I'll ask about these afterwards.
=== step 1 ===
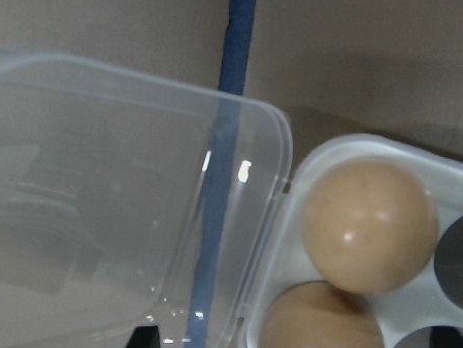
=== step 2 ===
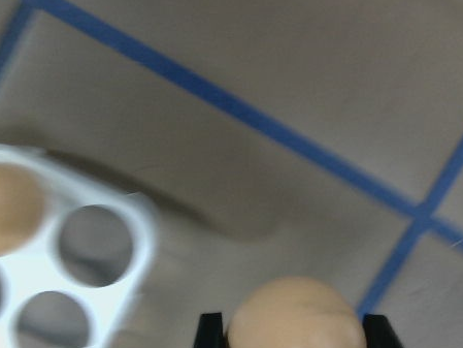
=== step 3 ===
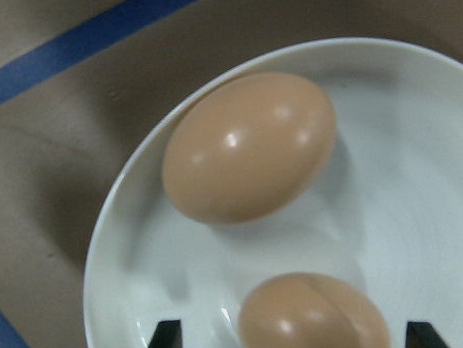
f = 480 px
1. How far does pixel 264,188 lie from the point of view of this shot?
It's about 14.3 cm away.
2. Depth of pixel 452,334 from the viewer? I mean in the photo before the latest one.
Close to 26.9 cm.
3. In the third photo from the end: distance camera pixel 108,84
Around 19.5 cm.
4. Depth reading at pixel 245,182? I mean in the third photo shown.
Depth: 14.2 cm.
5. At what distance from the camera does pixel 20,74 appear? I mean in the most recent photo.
The depth is 15.8 cm.
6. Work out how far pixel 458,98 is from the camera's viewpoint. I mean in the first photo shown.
The depth is 17.4 cm.
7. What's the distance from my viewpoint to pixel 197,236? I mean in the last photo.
17.5 cm.
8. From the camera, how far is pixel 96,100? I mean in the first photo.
That's 19.6 cm.
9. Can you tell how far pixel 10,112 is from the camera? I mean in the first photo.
19.7 cm, roughly.
